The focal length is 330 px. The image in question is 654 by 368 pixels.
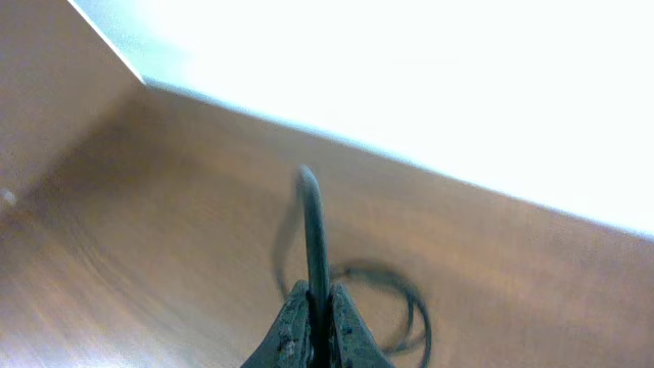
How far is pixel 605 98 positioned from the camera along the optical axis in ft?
0.967

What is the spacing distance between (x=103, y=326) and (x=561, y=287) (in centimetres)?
65.1

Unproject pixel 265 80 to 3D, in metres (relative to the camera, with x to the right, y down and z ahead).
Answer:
(-0.105, -0.181, 0.588)

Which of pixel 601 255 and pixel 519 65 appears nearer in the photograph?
pixel 519 65

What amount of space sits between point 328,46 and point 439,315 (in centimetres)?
36.6

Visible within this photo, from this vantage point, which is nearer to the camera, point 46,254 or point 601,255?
point 601,255

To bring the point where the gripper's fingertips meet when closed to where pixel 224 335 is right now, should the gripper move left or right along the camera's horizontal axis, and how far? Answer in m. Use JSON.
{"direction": "left", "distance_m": 0.140}

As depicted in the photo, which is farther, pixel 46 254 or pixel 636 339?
pixel 46 254

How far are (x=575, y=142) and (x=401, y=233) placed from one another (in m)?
0.230

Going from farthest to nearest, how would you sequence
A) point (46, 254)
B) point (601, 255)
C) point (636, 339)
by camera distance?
point (46, 254) > point (601, 255) > point (636, 339)

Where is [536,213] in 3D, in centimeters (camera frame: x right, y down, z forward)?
(27.9, 4.0, 43.3)

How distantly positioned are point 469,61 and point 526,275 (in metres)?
0.262

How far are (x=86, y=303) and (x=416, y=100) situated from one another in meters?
0.621

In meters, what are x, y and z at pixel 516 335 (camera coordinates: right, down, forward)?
(0.215, 0.172, 0.368)

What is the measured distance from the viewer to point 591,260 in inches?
15.26

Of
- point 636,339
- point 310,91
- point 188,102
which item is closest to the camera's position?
point 636,339

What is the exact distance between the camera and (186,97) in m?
0.810

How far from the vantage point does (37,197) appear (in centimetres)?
75.6

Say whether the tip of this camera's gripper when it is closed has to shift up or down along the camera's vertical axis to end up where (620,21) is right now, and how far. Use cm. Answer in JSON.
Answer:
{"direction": "up", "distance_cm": 15.4}

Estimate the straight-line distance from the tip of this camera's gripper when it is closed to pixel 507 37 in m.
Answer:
0.310

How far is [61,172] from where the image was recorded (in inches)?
30.93

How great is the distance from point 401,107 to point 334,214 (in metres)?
0.187

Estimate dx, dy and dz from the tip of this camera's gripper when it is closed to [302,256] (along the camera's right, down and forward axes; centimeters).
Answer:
(-3.2, 7.4, 39.8)

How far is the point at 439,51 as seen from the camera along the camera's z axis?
0.349 m

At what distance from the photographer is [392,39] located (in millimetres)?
369

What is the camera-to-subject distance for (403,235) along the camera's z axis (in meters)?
0.469

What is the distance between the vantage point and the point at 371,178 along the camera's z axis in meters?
0.535
